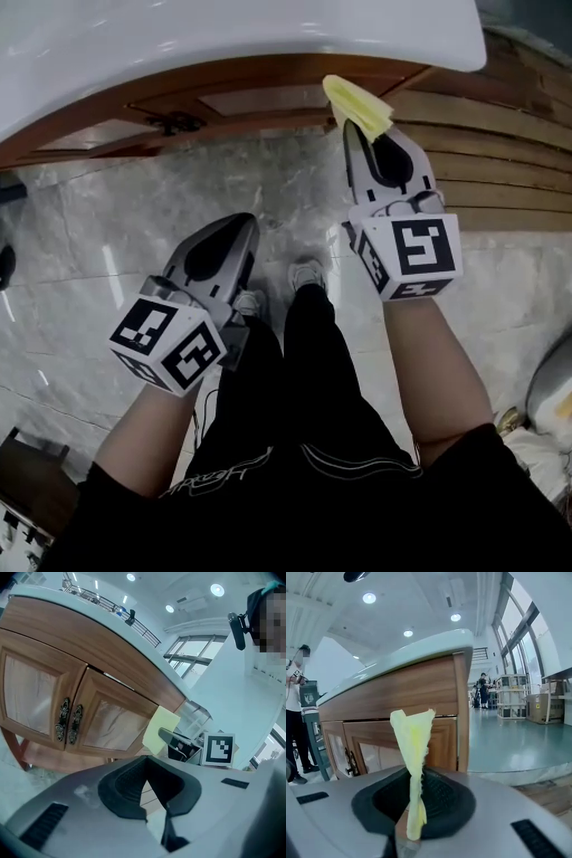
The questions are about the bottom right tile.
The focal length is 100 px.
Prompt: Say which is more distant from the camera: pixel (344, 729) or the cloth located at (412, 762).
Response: Pixel (344, 729)

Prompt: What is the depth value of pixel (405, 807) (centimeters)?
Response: 7.7 centimeters

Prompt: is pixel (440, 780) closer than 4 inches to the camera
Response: Yes

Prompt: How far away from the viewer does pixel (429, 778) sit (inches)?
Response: 3.0 inches

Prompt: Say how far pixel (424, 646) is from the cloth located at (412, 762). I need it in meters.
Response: 0.128 meters

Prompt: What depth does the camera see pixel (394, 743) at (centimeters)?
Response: 14.9 centimeters

